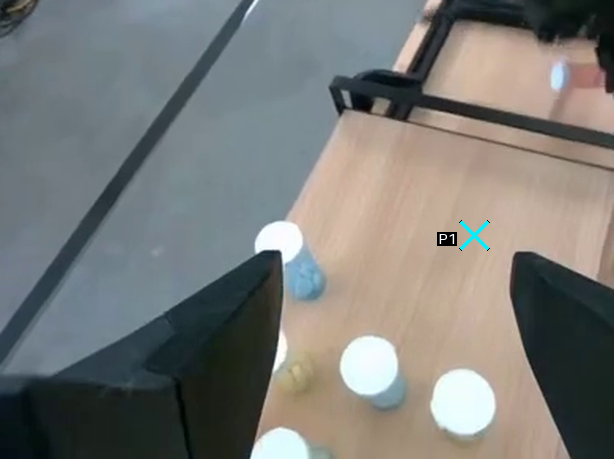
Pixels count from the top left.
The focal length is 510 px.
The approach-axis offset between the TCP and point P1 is 19.1 cm.
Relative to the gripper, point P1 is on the right.
